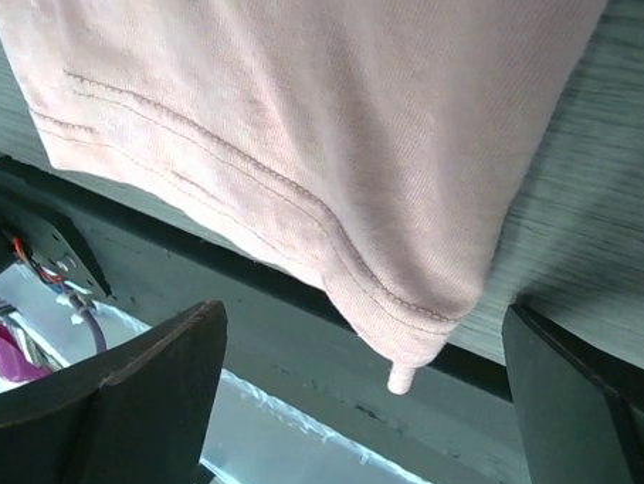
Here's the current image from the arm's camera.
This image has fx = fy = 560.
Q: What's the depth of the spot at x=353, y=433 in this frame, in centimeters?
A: 28.3 centimeters.
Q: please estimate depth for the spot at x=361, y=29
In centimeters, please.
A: 11.0 centimeters.
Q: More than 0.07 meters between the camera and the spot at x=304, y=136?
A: Yes.
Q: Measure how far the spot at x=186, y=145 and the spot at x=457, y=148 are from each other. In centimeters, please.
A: 8.8 centimeters.
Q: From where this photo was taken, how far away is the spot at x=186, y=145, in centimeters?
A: 16.7 centimeters.
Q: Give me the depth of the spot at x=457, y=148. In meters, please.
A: 0.110 meters.
